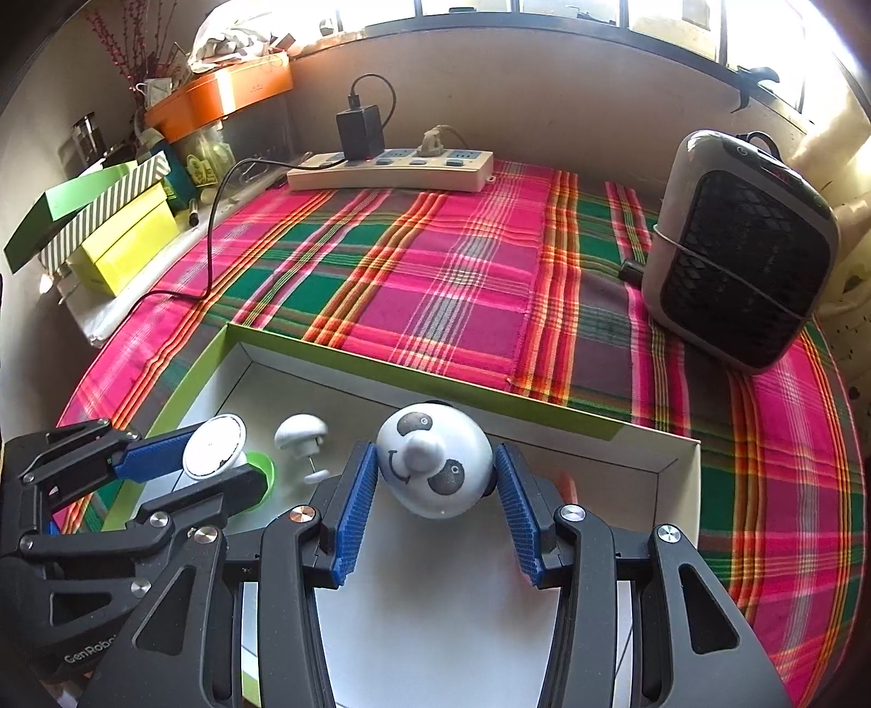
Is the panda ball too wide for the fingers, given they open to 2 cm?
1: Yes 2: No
1
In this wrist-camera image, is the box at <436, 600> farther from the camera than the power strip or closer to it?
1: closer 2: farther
1
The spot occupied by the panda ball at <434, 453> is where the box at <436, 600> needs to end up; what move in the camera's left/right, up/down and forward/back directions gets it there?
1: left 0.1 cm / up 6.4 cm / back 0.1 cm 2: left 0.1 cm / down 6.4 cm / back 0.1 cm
1
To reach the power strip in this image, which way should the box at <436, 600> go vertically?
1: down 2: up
2
